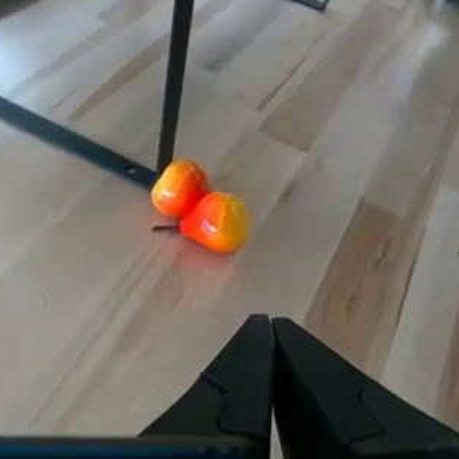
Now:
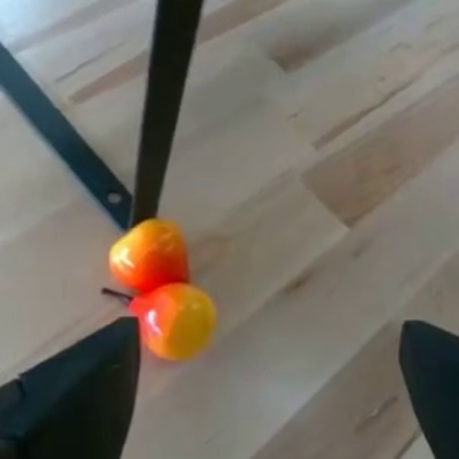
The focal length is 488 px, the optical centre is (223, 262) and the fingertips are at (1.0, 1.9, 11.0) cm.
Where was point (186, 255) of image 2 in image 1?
[209, 181]
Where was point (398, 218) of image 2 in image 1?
[334, 140]
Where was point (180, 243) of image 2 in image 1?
[202, 173]
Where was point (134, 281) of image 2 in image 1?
[178, 207]
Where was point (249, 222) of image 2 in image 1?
[235, 164]
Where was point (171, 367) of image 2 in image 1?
[230, 260]
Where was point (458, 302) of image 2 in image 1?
[399, 177]
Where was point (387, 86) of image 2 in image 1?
[287, 67]
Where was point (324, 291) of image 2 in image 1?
[307, 193]
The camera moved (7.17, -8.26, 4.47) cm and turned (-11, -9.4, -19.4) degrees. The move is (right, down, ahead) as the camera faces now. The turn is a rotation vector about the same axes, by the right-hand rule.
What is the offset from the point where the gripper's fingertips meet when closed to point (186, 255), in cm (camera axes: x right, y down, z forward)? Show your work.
In image 1: (209, 181)
Lens distortion: small
Without the rotation = (209, 181) rotated by (11, 9.4, 19.4) degrees = (336, 94)
Shift in y = 94 - 255 = -161 px
Pixels from centre = 94 - 262 = -168 px
Depth = (focal length * move down - pixels from centre * move ahead) / shift = (488 * (-8.26) - (-168) * 4.47) / (-161) = (-4030.88 - (-750.96)) / (-161) = -3279.92 / (-161) = 20.4 cm
Right of the camera = (x - centre x) * depth / focal length = (186 - 223) * 20.4 / 488 = -1.5 cm
Down from the camera = (y - centre y) * depth / focal length = (255 - 262) * 20.4 / 488 = -0.3 cm
From the fingertips = (right, down, depth) - fingertips = (-1.5, -0.3, 20.4) - (1.0, 1.9, 11.0) = (-2.5, -2.2, 9.4) cm
Would closing now pinch that exact spot? no
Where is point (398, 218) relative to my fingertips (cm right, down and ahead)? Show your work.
In image 1: (334, 140)
Lens distortion: small
Without the rotation = (334, 140) rotated by (11, 9.4, 19.4) degrees = (488, 90)
Shift in y = 90 - 218 = -128 px
Pixels from centre = 90 - 262 = -172 px
Depth = (focal length * move down - pixels from centre * move ahead) / shift = (488 * (-8.26) - (-172) * 4.47) / (-128) = (-4030.88 - (-768.84)) / (-128) = -3262.04 / (-128) = 25.5 cm
Right of the camera = (x - centre x) * depth / focal length = (398 - 223) * 25.5 / 488 = 9.1 cm
Down from the camera = (y - centre y) * depth / focal length = (218 - 262) * 25.5 / 488 = -2.3 cm
From the fingertips = (right, down, depth) - fingertips = (9.1, -2.3, 25.5) - (1.0, 1.9, 11.0) = (8.1, -4.2, 14.5) cm
Would closing now pinch that exact spot? no
